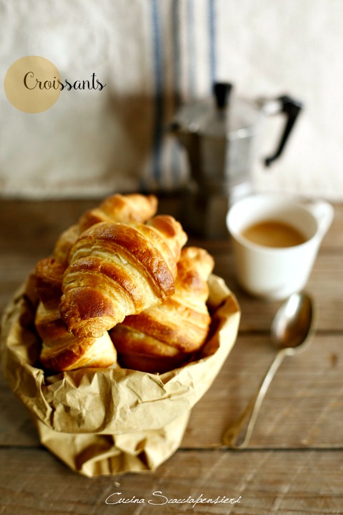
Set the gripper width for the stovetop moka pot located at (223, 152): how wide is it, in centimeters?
11.4 cm.
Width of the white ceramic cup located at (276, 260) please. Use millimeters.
74 mm.
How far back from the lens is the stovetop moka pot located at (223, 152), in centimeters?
51.8 cm.
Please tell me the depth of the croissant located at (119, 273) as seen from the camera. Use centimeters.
37.2 cm.
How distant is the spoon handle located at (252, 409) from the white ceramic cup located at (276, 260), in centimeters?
11.1 cm.
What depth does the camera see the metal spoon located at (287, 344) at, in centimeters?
47.5 cm.
